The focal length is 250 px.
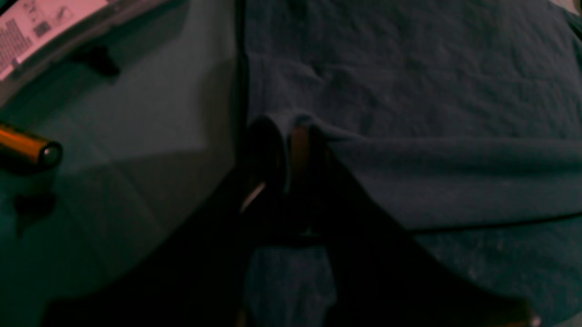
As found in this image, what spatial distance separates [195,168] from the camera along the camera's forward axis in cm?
12.8

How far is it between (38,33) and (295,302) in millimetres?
170

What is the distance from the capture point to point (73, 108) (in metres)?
0.124

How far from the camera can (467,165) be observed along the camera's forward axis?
16.4cm

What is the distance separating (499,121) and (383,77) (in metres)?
0.095

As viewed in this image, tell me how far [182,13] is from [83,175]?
0.106 meters

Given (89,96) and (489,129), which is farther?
(489,129)

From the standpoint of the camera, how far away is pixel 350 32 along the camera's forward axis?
17.6 centimetres

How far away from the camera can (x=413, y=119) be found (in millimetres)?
165

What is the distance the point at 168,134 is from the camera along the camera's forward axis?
130 mm

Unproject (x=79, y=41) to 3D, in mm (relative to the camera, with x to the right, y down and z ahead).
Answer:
(-107, -62, 120)

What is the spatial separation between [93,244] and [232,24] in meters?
0.140

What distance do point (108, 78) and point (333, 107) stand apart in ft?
0.413

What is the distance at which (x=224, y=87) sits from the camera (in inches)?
5.58

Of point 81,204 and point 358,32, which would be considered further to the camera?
point 358,32

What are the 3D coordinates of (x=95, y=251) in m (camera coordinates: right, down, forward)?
(-0.092, 0.039, 0.112)

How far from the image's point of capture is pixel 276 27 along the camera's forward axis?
16.0 cm

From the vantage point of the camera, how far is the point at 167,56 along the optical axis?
0.139 metres

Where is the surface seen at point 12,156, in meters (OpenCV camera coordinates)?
(-0.125, -0.004, 0.106)

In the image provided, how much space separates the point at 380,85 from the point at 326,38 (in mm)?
49

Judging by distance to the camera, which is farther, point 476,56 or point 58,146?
point 476,56
